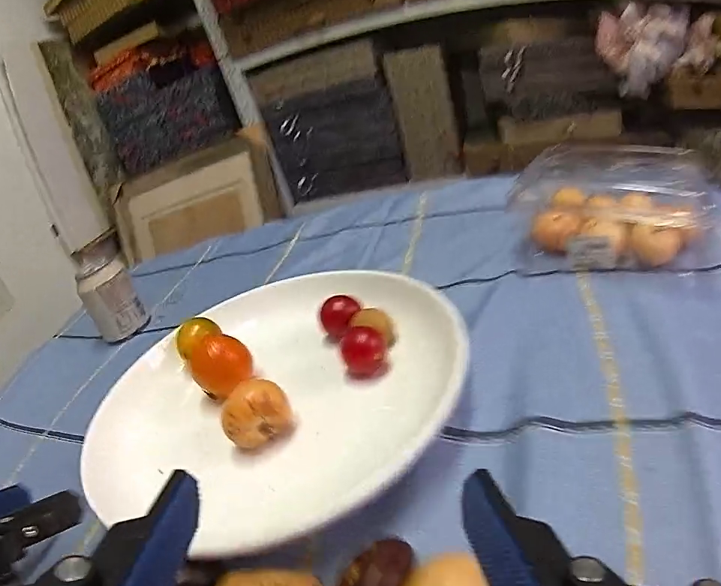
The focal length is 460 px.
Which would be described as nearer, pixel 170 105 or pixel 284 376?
pixel 284 376

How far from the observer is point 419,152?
1320mm

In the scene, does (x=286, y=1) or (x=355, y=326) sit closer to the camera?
(x=355, y=326)

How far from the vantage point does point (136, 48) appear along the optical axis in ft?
4.56

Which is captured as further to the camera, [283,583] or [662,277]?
[662,277]

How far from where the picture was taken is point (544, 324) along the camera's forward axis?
30.0 cm

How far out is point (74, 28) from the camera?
1277 mm

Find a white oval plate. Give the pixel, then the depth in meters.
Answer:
(157, 438), 0.289 meters

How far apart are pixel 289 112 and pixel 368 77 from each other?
266 millimetres

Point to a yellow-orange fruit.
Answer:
(196, 335)

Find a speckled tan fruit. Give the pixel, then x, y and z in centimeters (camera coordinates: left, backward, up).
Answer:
(256, 412), at (5.9, -25.0, -6.7)

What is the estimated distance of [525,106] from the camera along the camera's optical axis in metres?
1.13

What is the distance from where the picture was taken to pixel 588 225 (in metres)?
0.35

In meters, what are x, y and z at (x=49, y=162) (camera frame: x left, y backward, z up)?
(1.062, -1.299, 0.501)

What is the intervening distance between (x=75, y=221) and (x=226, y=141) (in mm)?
631

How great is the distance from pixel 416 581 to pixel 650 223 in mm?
323

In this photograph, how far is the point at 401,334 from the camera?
0.31m

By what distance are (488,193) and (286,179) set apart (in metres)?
1.01

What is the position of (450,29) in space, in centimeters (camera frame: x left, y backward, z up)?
(-26.7, -116.5, 77.1)

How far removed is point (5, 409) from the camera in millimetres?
405
